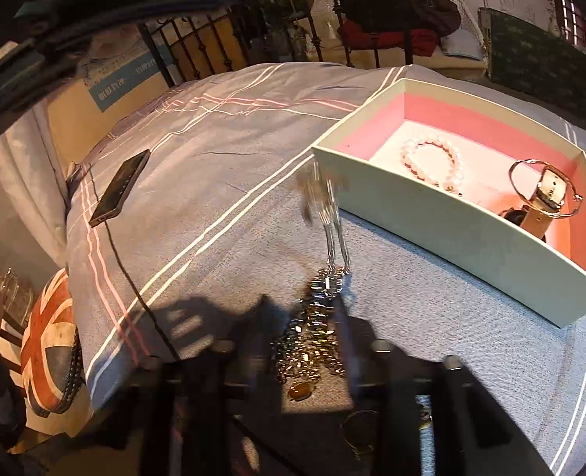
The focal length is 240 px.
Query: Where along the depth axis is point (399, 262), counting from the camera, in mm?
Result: 129
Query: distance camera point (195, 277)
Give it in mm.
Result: 161
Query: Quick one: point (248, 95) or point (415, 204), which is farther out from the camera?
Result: point (248, 95)
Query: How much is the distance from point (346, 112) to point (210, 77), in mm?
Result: 633
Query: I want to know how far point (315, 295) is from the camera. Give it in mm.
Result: 128
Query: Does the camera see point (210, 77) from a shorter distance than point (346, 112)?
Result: No
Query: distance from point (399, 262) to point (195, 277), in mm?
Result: 135
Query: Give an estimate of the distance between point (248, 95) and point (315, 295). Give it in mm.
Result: 434
